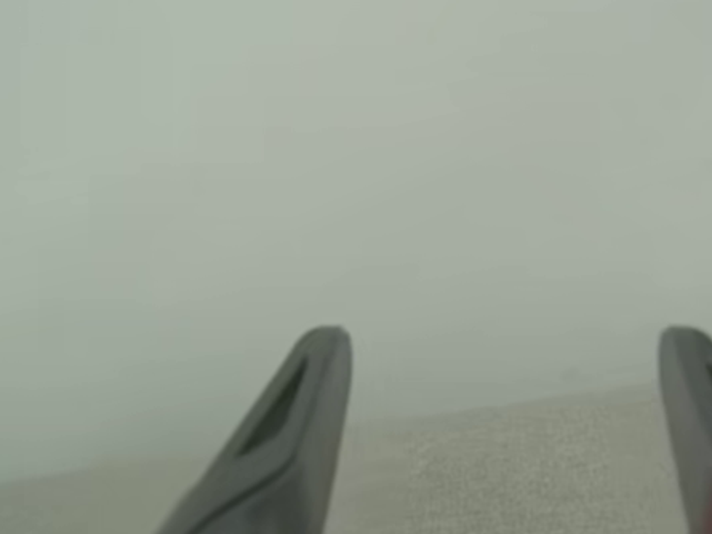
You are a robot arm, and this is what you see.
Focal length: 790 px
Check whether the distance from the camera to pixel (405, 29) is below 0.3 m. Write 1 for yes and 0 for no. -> 0
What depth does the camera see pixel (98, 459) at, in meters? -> 0.751
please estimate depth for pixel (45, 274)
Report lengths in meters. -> 0.692
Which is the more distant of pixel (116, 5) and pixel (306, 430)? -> pixel (116, 5)
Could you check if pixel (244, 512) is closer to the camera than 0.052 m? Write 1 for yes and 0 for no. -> 0
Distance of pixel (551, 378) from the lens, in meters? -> 0.637
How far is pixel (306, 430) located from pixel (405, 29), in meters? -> 0.514
